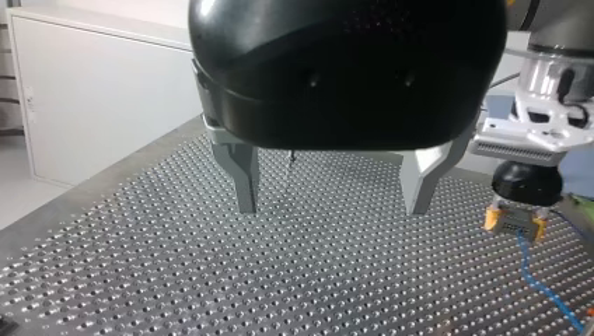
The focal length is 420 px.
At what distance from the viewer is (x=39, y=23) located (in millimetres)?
1556

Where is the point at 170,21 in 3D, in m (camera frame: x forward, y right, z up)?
(1.700, -0.523, 0.636)

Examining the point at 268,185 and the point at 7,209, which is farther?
the point at 7,209

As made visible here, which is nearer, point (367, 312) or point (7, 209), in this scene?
point (367, 312)

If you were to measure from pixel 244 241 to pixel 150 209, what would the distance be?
0.146m

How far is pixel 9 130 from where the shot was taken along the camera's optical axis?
2.110m

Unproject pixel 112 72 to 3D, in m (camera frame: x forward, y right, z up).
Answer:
(1.577, -0.697, 0.403)

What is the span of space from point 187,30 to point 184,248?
136.1 centimetres

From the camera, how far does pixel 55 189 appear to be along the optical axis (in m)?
1.859

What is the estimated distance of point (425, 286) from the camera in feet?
1.776

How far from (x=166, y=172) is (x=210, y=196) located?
3.97 inches

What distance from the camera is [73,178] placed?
1.837 m

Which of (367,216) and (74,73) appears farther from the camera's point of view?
(74,73)

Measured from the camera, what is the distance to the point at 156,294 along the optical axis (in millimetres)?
458

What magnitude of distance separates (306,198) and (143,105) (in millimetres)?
1135

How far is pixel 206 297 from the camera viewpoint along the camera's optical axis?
1.525 ft

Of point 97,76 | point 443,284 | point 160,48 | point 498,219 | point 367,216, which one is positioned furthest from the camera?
point 97,76

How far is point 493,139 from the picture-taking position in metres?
0.404

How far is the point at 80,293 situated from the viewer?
44.4 centimetres

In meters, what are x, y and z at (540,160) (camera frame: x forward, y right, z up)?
(0.404, 0.225, 0.020)

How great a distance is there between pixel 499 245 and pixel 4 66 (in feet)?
7.165

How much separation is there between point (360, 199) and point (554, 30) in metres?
0.386

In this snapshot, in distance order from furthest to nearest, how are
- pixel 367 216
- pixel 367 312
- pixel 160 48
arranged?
pixel 160 48
pixel 367 216
pixel 367 312
